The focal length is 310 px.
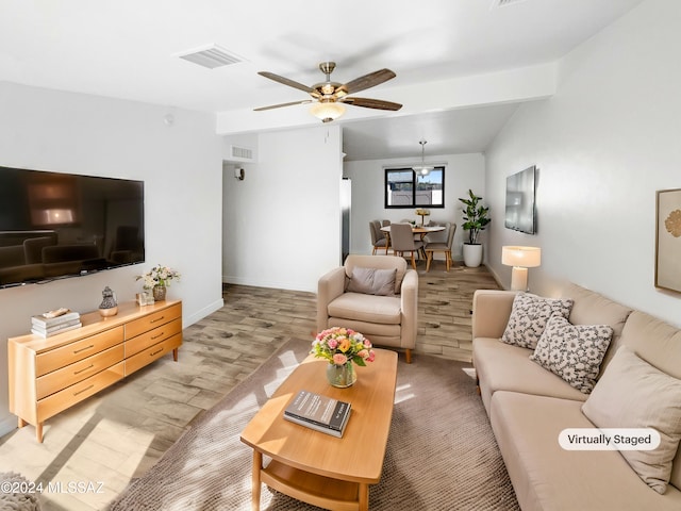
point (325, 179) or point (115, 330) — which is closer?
point (115, 330)

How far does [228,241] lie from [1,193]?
12.6ft

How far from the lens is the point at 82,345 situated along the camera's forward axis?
2041mm

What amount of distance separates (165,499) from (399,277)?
254cm

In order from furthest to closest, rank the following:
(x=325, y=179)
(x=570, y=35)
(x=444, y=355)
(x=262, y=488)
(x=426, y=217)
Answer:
1. (x=426, y=217)
2. (x=325, y=179)
3. (x=444, y=355)
4. (x=570, y=35)
5. (x=262, y=488)

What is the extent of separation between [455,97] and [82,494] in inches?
155

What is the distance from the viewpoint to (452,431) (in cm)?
194

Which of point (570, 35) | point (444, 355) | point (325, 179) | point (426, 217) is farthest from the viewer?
point (426, 217)

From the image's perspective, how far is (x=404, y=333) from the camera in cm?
278

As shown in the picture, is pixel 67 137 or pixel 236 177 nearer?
pixel 67 137

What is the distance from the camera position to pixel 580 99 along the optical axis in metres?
2.41

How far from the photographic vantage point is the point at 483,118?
4691 millimetres

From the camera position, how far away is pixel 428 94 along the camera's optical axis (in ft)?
10.1

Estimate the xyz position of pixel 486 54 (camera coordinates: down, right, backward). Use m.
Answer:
(-1.63, 1.19, -2.48)

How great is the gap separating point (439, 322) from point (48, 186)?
388 centimetres

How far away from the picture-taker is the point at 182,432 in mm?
1942

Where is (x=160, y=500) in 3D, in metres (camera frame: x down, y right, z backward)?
(1.19, -0.87, -1.48)

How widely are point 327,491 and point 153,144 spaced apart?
10.9ft

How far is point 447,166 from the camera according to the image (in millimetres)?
7750

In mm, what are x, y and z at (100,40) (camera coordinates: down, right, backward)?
(-1411, -1579, -2014)

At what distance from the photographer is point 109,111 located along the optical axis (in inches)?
104

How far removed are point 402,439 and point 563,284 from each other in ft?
6.54
